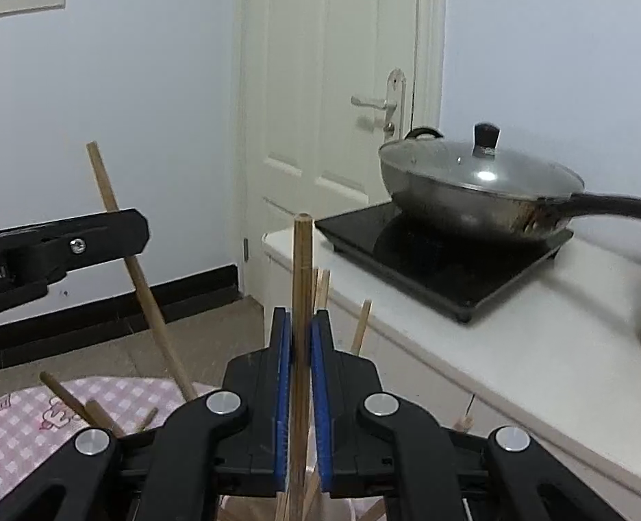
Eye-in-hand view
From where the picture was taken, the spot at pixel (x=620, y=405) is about 33 cm away.
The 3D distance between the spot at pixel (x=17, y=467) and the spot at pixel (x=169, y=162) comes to 140 cm.
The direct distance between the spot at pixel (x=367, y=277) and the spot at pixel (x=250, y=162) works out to 116 cm.
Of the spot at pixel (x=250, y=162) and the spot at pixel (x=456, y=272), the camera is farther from the spot at pixel (x=250, y=162).
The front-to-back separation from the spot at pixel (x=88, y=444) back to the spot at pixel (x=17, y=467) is 23 cm.
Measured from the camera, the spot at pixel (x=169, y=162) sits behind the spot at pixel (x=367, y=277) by 98 cm.
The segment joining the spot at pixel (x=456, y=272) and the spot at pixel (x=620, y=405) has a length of 26 cm.
